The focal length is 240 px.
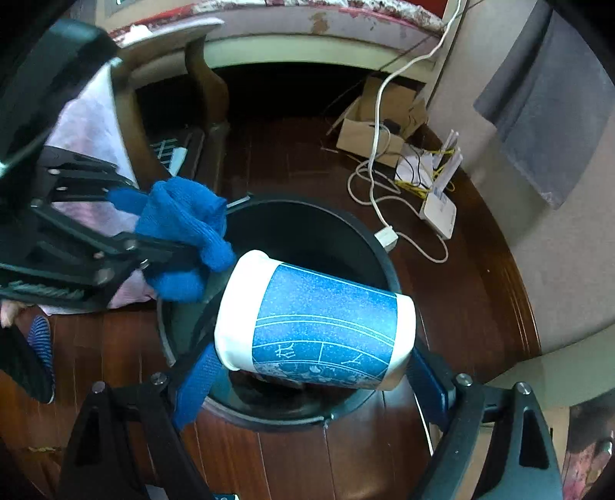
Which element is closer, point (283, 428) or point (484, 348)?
point (283, 428)

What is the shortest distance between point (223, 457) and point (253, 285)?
0.431 m

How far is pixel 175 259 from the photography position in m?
0.103

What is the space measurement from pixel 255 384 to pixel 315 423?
0.193 meters

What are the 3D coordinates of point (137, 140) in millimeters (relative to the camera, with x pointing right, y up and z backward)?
(-172, 124, -163)

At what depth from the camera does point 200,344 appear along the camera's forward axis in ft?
0.295

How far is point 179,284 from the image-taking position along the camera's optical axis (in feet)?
0.370

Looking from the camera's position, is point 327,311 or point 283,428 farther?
point 283,428

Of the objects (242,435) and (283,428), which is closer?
(283,428)

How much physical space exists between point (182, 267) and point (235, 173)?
59.0cm

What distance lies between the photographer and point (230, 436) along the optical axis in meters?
0.329

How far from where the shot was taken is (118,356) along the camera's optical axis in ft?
1.170

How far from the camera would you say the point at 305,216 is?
27.5 centimetres

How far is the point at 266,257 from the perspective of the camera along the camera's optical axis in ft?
0.365

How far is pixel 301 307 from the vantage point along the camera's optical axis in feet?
0.307

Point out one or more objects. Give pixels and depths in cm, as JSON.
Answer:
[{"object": "round black trash bin", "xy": [368, 238], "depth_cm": 24.4}, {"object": "blue-and-white paper cup", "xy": [319, 319], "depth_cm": 9.2}, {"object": "crumpled blue cloth", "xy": [184, 227], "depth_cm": 10.2}, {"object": "router", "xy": [440, 207], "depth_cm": 56.8}]

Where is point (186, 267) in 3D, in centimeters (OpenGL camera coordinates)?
(-6.5, -0.2, -11.1)

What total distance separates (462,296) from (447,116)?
64.0cm
